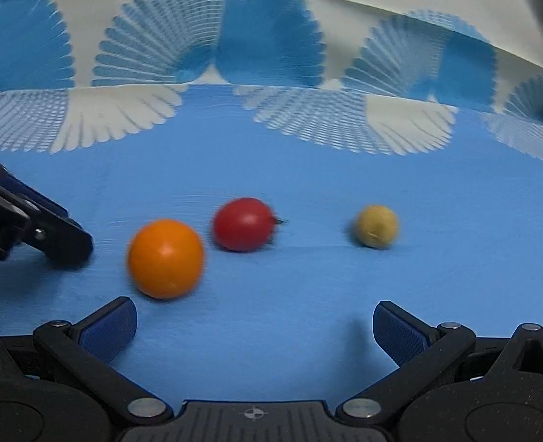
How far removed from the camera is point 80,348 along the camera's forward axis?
7.5 cm

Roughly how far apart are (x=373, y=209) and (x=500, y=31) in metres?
0.441

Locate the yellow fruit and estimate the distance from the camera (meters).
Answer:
(375, 225), 0.208 meters

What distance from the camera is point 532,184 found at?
310 mm

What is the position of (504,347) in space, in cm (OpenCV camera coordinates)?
(6.4, 3.4, 8.0)

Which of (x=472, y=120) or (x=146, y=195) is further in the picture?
(x=472, y=120)

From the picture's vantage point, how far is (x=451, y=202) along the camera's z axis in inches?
10.46

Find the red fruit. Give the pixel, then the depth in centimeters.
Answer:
(243, 223), 19.3 centimeters

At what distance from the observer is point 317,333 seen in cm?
16.3

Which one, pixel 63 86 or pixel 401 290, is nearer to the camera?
pixel 401 290

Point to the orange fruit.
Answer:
(165,257)

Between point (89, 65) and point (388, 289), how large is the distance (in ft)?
1.271

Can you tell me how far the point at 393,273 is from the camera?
0.199 meters

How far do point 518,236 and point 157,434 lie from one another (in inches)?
11.37

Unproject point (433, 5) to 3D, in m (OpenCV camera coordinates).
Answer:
(0.219, -0.285, 0.389)

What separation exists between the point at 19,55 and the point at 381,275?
0.446 m

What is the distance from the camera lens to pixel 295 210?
9.27 inches

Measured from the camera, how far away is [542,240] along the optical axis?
0.241 meters

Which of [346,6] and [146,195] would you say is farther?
[346,6]

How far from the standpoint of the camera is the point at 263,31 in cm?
37.3
